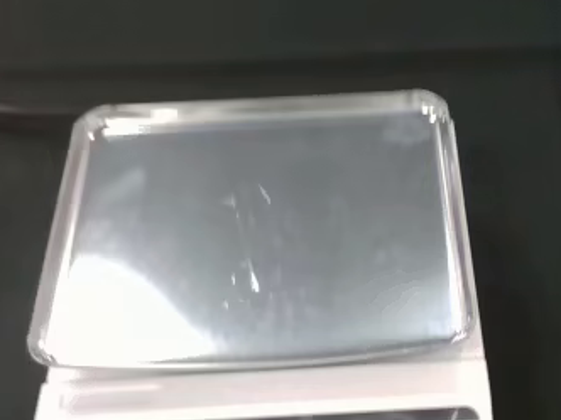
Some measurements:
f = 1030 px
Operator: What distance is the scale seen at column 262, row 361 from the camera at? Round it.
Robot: 0.43m
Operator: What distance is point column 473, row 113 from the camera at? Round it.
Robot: 0.61m
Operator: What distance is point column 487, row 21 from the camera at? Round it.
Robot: 0.67m
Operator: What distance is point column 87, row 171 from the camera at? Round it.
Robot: 0.50m
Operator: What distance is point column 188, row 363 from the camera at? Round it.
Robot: 0.43m
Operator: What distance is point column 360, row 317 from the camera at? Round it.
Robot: 0.43m
